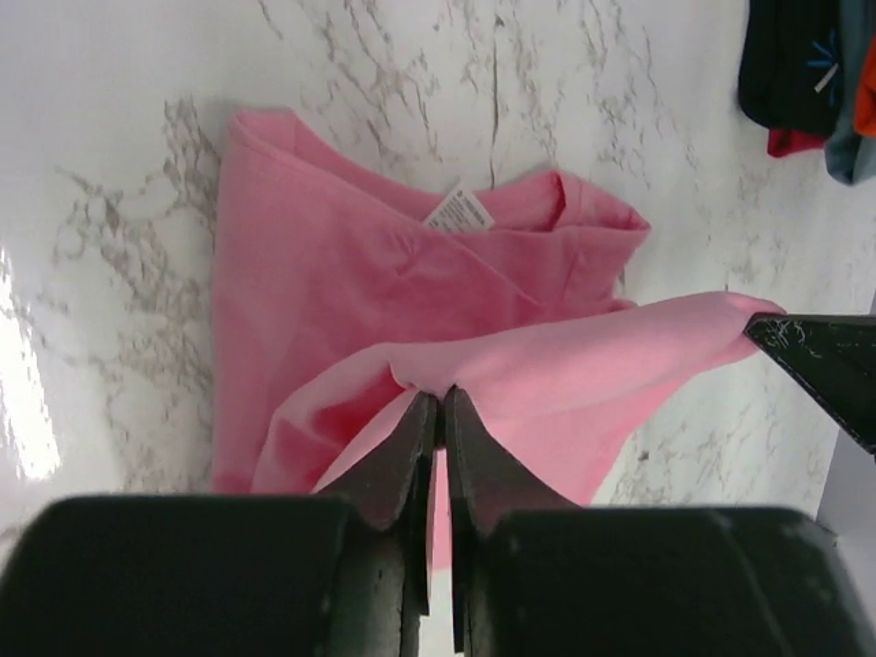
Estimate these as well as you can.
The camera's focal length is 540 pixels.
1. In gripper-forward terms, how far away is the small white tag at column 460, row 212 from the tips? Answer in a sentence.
Projected onto the approach axis, the distance from the fingertips to the small white tag at column 460, row 212 comes to 0.15 m.
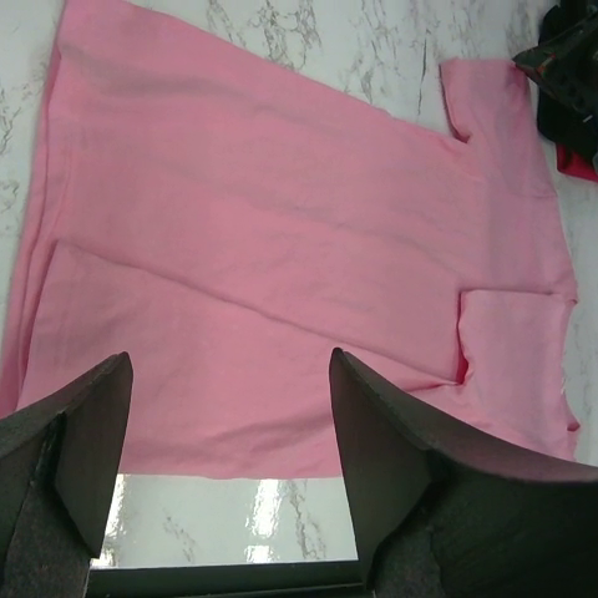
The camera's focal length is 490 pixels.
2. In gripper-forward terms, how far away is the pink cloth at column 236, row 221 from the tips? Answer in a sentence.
Projected onto the approach axis, the distance from the fingertips to the pink cloth at column 236, row 221 comes to 0.21 m.
